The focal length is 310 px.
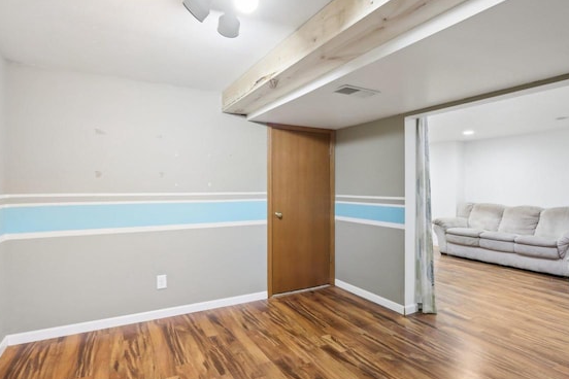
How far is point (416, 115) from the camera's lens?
2.99m

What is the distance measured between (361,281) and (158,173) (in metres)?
2.51

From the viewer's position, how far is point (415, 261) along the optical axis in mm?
3151

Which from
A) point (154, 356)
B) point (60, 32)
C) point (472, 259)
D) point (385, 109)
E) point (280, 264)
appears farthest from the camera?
point (472, 259)

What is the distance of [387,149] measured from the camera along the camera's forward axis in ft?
10.9

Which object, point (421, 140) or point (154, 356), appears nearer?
point (154, 356)

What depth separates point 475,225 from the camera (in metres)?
5.66

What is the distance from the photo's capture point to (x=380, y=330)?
9.07ft

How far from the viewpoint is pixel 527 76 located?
2.00 metres

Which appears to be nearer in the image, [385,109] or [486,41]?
[486,41]

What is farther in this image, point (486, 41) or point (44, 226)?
point (44, 226)

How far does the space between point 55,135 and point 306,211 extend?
2605 mm

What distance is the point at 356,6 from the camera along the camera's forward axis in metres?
1.45

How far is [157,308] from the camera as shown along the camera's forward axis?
3094 millimetres

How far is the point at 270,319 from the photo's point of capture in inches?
119

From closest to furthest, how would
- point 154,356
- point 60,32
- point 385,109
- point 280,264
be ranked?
1. point 60,32
2. point 154,356
3. point 385,109
4. point 280,264

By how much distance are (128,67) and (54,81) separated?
2.16 ft

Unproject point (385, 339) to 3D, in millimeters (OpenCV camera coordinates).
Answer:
(848, 1258, 2595)

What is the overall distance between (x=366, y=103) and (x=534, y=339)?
2.44 meters

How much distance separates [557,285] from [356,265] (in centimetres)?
267

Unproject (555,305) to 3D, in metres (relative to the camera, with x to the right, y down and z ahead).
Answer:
(2.90, 1.24, 3.21)

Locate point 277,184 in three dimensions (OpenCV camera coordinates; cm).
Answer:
(-7, -6, 369)

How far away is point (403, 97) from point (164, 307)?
295cm
